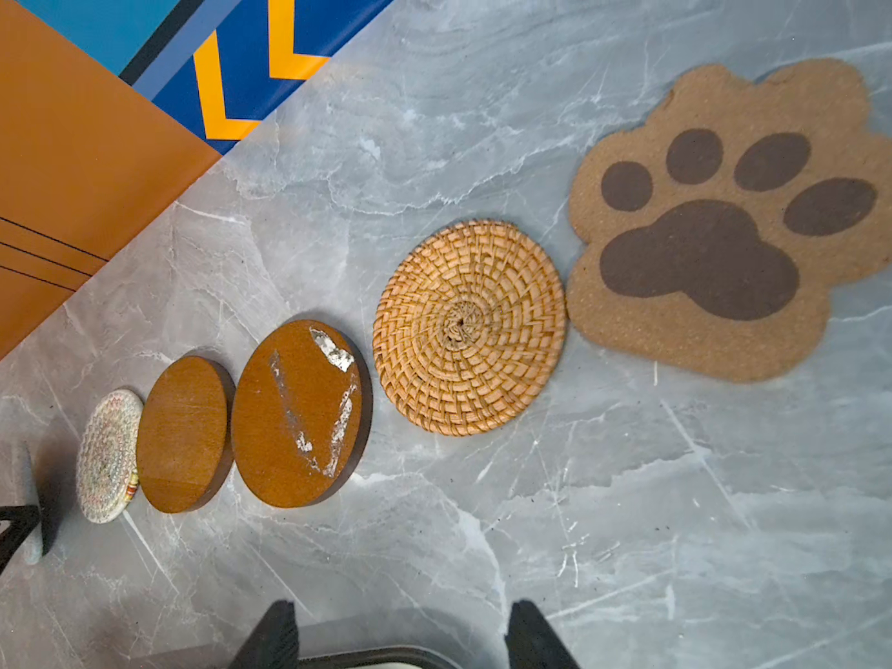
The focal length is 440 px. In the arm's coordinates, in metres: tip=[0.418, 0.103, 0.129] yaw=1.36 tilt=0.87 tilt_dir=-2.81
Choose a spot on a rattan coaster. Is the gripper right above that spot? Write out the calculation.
Rattan coaster: at (468, 334)
Spot straight below the gripper: (542, 557)
Offset right in the picture ≈ -0.027 m
Offset up in the picture ≈ 0.099 m
Picture right, in the arm's axes = (cos(yaw), sin(yaw)) = (cos(1.36), sin(1.36)) = (0.209, 0.978)
Picture up, in the arm's axes = (-sin(yaw), cos(yaw)) = (-0.978, 0.209)
Move = offset right · picture right + offset up · picture up = -0.027 · (0.209, 0.978) + 0.099 · (-0.978, 0.209) = (-0.102, -0.006) m
Target = tip + move = (0.418, 0.103) + (-0.102, -0.006) = (0.316, 0.097) m
Distance to move = √((-0.102)² + (-0.006)²) = 0.102 m
Lined up (within 0.02 m)? 0.102 ≥ 0.02, so no
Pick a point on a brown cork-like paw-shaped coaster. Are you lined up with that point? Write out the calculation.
Brown cork-like paw-shaped coaster: at (739, 205)
Spot straight below the gripper: (542, 557)
Offset right in the picture ≈ 0.089 m
Offset up in the picture ≈ 0.128 m
Picture right, in the arm's axes = (cos(yaw), sin(yaw)) = (cos(1.36), sin(1.36)) = (0.209, 0.978)
Picture up, in the arm's axes = (-sin(yaw), cos(yaw)) = (-0.978, 0.209)
Move = offset right · picture right + offset up · picture up = 0.089 · (0.209, 0.978) + 0.128 · (-0.978, 0.209) = (-0.107, 0.114) m
Target = tip + move = (0.418, 0.103) + (-0.107, 0.114) = (0.311, 0.217) m
Distance to move = √((-0.107)² + 0.114²) = 0.156 m
Lined up (within 0.02 m)? 0.156 ≥ 0.02, so no
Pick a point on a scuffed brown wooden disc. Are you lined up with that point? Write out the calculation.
Scuffed brown wooden disc: at (184, 456)
Spot straight below the gripper: (542, 557)
Offset right in the picture ≈ -0.247 m
Offset up in the picture ≈ 0.052 m
Picture right, in the arm's axes = (cos(yaw), sin(yaw)) = (cos(1.36), sin(1.36)) = (0.209, 0.978)
Picture up, in the arm's axes = (-sin(yaw), cos(yaw)) = (-0.978, 0.209)
Move = offset right · picture right + offset up · picture up = -0.247 · (0.209, 0.978) + 0.052 · (-0.978, 0.209) = (-0.102, -0.231) m
Target = tip + move = (0.418, 0.103) + (-0.102, -0.231) = (0.316, -0.128) m
Distance to move = √((-0.102)² + (-0.231)²) = 0.253 m
Lined up (within 0.02 m)? 0.253 ≥ 0.02, so no
